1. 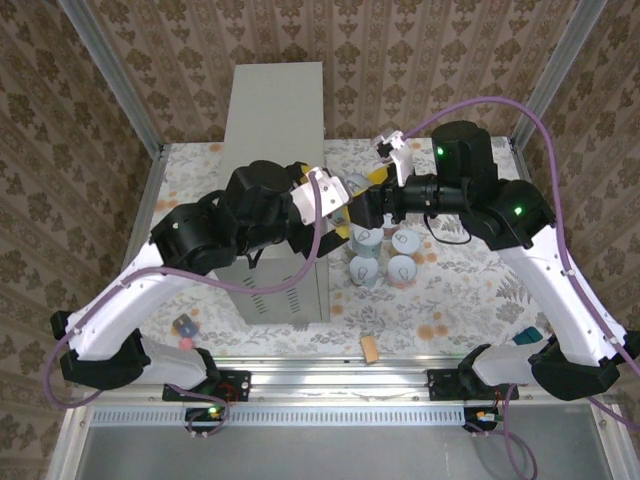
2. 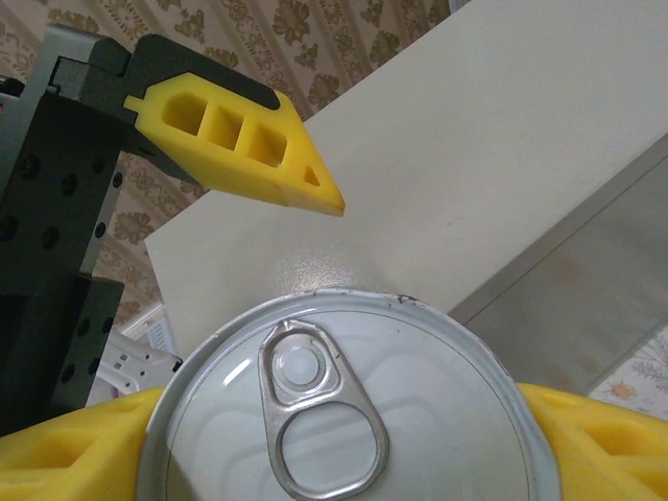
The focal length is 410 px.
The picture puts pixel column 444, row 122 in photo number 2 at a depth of 26.2 centimetres.
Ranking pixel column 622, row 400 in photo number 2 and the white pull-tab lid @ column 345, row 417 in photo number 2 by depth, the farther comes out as pixel column 622, row 400 in photo number 2.
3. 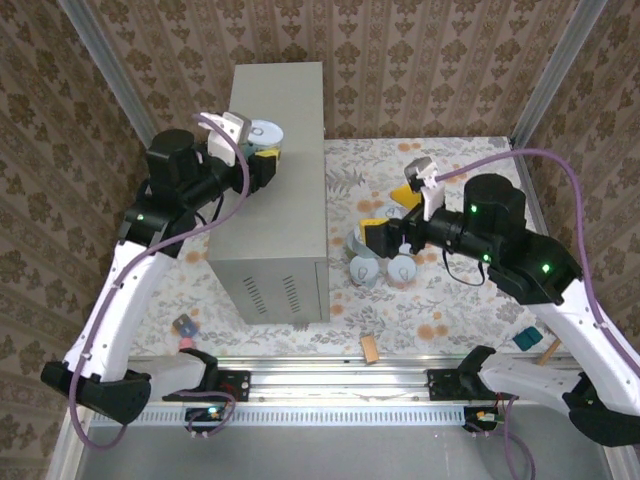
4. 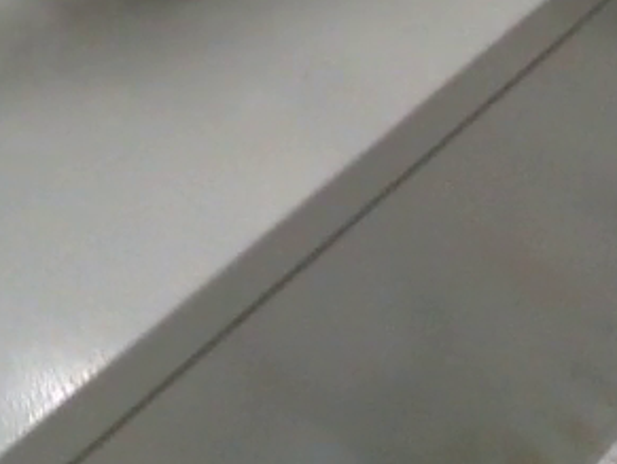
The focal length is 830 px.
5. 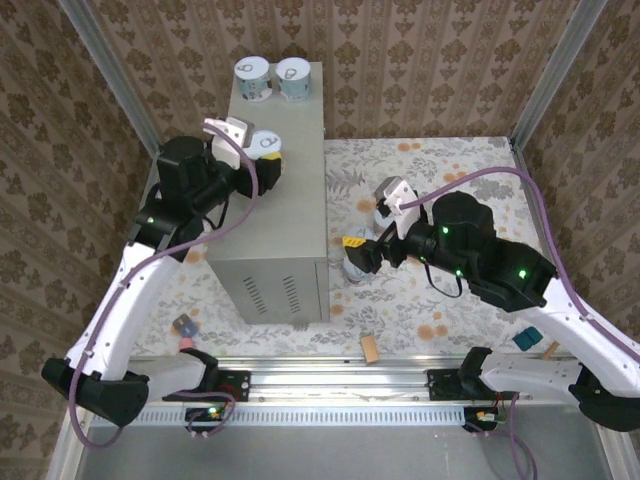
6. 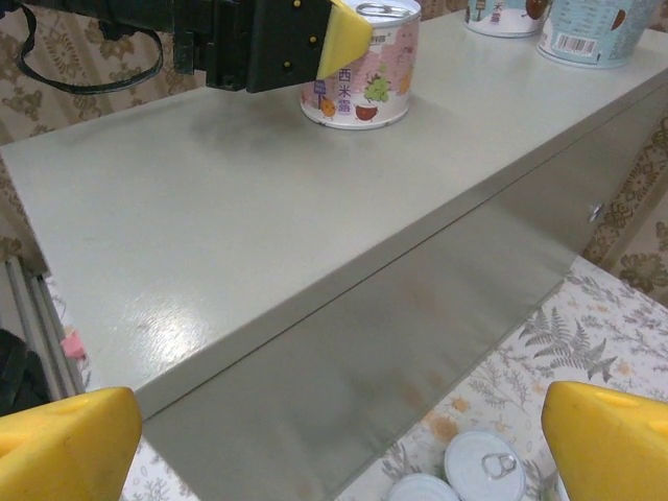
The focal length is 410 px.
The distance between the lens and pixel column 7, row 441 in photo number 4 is 18.2 centimetres.
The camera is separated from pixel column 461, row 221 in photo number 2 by 20.9 centimetres.
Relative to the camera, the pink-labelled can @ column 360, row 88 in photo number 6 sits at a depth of 23.7 centimetres.
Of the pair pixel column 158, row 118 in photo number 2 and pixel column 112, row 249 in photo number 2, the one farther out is pixel column 112, row 249 in photo number 2.
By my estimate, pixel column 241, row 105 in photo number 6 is 28.2 centimetres from the camera.
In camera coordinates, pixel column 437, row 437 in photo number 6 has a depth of 46.1 centimetres.
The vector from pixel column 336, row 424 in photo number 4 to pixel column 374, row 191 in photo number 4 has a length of 8.5 centimetres.
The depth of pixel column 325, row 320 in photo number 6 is 19.2 centimetres.
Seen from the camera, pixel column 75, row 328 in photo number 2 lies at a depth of 13.3 centimetres.
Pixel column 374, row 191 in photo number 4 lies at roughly 23.2 centimetres from the camera.
